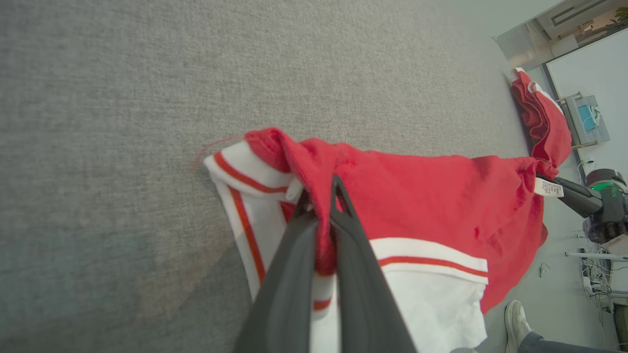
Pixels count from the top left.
Q1. Can you see whether point <60, 183> or point <382, 229> is farther from the camera?
A1. Point <382, 229>

Q2. For this image, is the camera closer to point <558, 136> or not, when compared with point <460, 135>?
A2. No

Q3. If I'm looking through this camera, how far away is point <104, 160>?
A3. 8.1 cm

Q4. Straight-line distance, point <575, 88> to point <60, 183>?
A4. 361.1 cm

Q5. Is point <575, 88> set back farther from the camera than point <414, 318>?
A5. Yes

